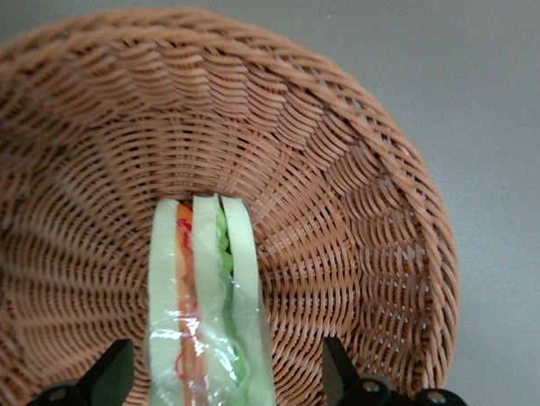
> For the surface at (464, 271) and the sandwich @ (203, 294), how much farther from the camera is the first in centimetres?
Depth difference is 8.1 cm.
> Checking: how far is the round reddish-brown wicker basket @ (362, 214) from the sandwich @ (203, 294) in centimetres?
About 10.0 cm.
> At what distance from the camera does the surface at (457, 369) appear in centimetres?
That's 24.0 cm.
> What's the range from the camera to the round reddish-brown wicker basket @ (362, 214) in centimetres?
Depth: 19.6 cm.
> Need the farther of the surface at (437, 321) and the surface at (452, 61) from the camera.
The surface at (452, 61), by depth.
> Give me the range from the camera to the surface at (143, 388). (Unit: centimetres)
About 21.6 cm.
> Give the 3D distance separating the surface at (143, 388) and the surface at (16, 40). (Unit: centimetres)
Just about 20.0 cm.
